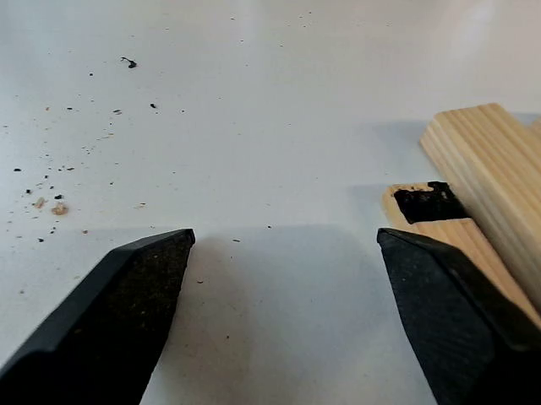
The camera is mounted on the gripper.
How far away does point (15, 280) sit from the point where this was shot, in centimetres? 9.0 cm
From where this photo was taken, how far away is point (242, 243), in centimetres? 10.4 cm
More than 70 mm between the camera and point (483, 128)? yes
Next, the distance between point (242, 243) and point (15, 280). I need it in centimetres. 8.1 cm
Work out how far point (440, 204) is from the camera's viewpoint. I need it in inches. 4.5 in
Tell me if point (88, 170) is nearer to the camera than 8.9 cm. no
